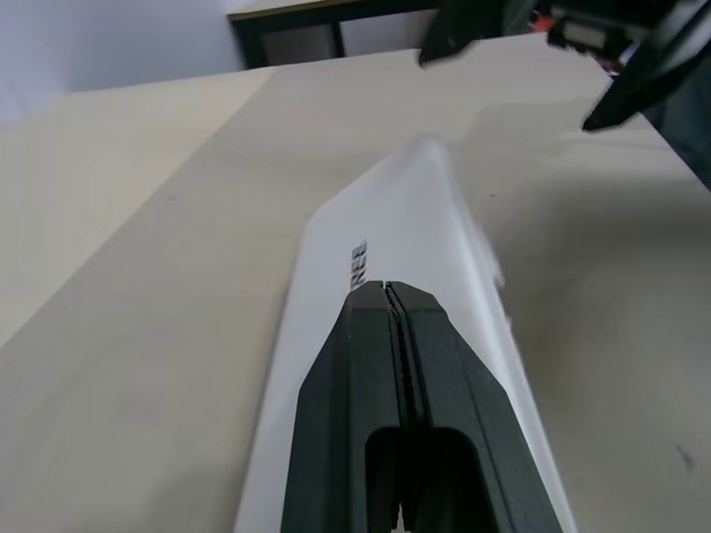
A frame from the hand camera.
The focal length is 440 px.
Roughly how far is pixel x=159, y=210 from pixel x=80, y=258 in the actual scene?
7.2 centimetres
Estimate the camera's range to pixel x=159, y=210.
37.0 centimetres
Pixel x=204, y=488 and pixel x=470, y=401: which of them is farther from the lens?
Pixel x=204, y=488
